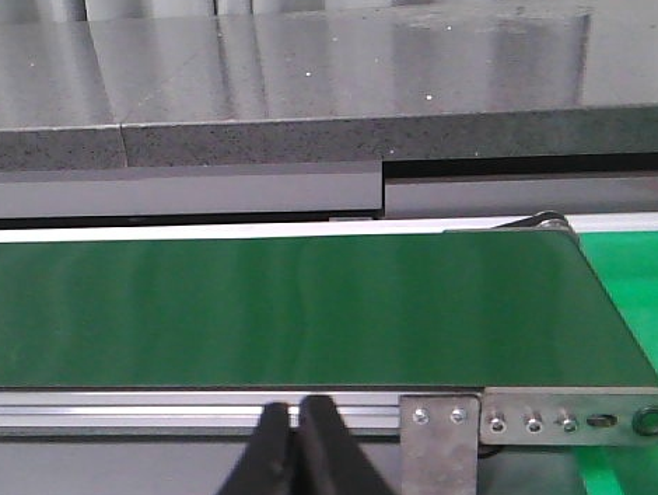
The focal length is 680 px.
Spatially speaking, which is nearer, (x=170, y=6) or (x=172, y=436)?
(x=172, y=436)

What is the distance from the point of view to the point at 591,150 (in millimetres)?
567

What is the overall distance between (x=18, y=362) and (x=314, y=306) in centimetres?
15.1

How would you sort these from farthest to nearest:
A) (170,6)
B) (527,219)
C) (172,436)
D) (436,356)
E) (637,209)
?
(170,6), (637,209), (527,219), (172,436), (436,356)

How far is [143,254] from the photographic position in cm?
42.6

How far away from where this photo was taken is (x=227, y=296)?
14.87 inches

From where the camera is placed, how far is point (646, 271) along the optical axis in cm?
49.0

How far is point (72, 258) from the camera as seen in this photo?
0.425 m

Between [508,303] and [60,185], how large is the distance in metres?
0.432

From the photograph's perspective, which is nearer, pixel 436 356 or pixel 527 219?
pixel 436 356

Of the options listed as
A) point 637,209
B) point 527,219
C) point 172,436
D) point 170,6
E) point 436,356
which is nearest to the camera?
point 436,356

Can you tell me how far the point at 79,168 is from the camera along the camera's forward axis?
60.0 centimetres

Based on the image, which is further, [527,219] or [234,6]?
[234,6]

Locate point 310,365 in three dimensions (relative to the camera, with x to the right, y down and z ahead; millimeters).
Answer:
(-9, 55, 319)

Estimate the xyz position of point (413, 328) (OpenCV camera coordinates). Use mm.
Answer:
(42, 40, 340)

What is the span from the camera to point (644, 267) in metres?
0.490

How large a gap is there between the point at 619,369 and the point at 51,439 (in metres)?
0.296

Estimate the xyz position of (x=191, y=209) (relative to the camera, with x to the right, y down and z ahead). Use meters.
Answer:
(-0.126, -0.035, 0.623)

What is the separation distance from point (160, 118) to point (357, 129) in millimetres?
172

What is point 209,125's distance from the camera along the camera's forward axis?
0.578 m

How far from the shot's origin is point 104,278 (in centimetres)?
40.2

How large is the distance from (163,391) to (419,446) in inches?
4.66

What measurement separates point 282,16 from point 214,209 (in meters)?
0.527
